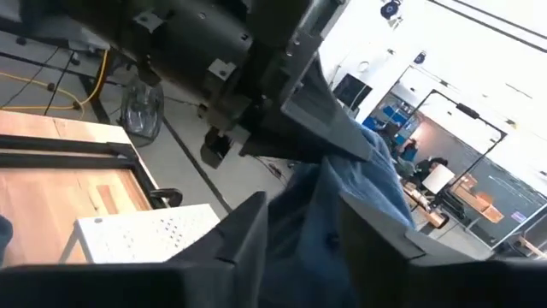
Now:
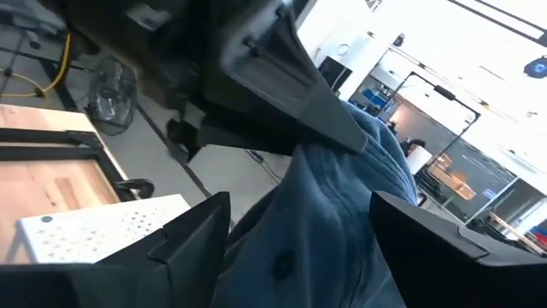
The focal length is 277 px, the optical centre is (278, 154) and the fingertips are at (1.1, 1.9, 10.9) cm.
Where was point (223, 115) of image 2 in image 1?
[264, 135]
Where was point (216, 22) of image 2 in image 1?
[272, 73]
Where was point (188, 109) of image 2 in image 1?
[235, 129]
